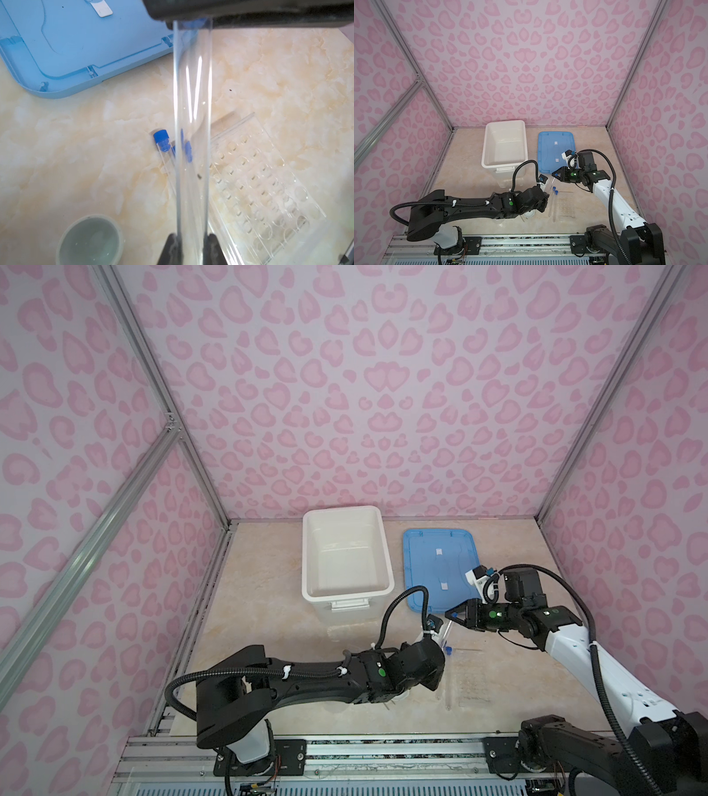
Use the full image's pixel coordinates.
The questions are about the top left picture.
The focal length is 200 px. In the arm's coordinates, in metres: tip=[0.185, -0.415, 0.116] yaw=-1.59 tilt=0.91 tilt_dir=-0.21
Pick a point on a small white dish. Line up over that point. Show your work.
Small white dish: pixel (90, 246)
Spot straight below the gripper: (162, 237)
Error right in the image ≈ -0.061 m
Error up in the image ≈ -0.005 m
Image right, in the arm's axes = (cos(yaw), sin(yaw)) = (cos(-1.59), sin(-1.59)) = (-0.019, -1.000)
Image up, in the arm's axes = (-sin(yaw), cos(yaw)) = (1.000, -0.019)
Move = error right · image right + error up · image up = -0.061 · (-0.019, -1.000) + (-0.005) · (1.000, -0.019) = (-0.004, 0.061) m
Goal = tip + move = (0.185, -0.415) + (-0.004, 0.061) = (0.181, -0.354) m
Length of the move = √((-0.004)² + 0.061²) = 0.061 m
Lined up before the move (within 0.02 m)? 0.061 ≥ 0.02, so no
